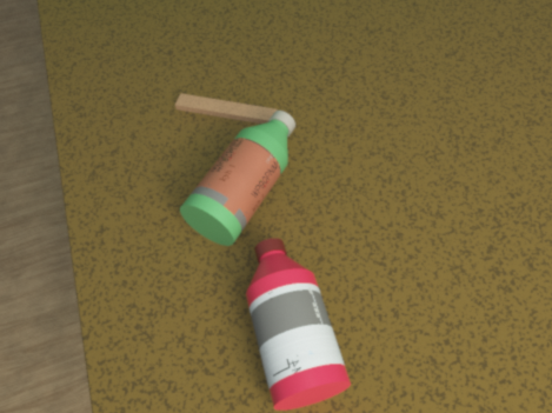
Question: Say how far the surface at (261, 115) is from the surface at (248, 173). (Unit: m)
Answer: 0.139 metres.

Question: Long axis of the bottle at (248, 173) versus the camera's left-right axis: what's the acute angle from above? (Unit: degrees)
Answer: 60 degrees.

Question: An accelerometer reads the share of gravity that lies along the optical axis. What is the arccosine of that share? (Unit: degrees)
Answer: 33 degrees.

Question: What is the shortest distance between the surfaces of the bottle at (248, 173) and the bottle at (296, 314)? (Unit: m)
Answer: 0.026 metres.

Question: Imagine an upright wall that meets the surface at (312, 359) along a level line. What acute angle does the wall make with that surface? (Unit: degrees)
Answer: 79 degrees.

